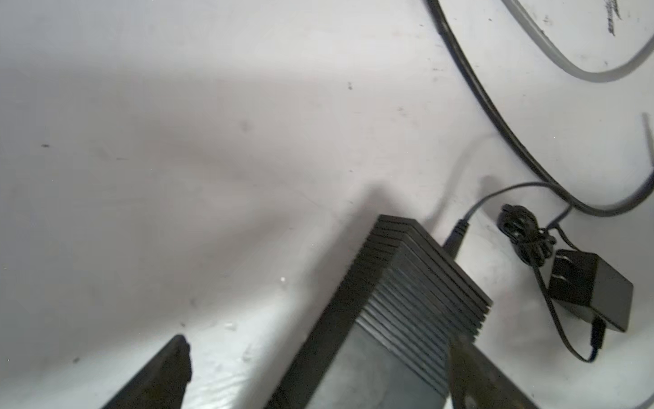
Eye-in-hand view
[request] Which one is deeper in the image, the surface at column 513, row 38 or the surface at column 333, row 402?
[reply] surface at column 513, row 38
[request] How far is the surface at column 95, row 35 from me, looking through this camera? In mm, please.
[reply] 110
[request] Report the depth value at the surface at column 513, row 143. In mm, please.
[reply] 209
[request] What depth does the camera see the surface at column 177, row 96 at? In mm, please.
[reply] 123
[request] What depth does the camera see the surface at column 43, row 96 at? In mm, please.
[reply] 104
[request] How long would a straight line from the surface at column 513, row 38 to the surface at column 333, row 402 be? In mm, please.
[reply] 247
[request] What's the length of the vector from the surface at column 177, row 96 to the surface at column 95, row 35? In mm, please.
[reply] 36
